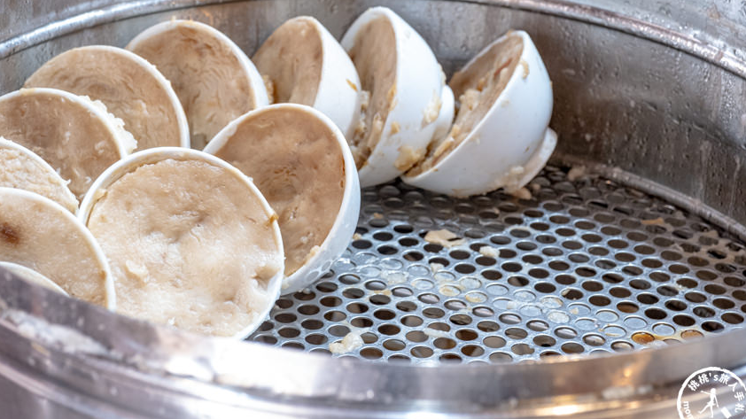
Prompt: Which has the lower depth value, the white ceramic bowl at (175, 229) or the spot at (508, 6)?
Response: white ceramic bowl at (175, 229)

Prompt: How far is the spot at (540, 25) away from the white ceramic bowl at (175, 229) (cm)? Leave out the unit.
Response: 31.4

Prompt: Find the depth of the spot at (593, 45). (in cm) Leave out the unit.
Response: 89.0

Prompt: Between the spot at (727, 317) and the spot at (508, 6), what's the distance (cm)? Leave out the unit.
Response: 25.6

